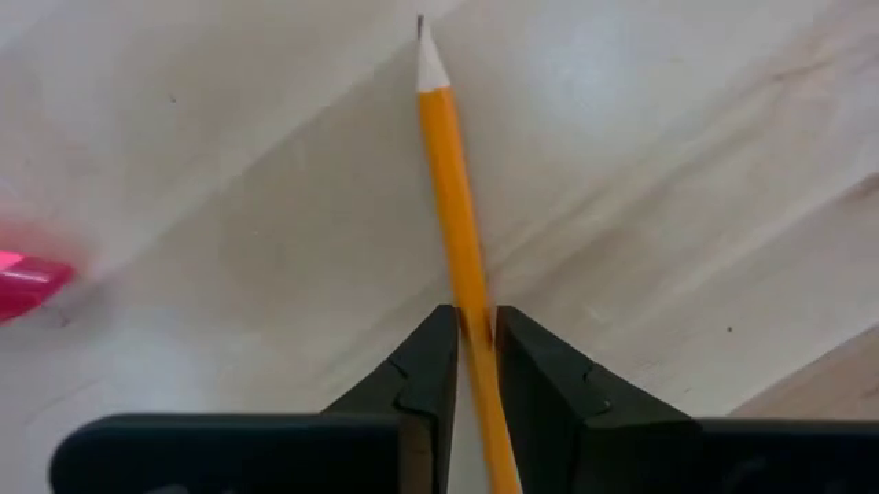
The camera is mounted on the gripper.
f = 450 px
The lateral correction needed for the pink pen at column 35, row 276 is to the left.
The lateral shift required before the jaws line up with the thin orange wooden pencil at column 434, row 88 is 0.5 inches left.
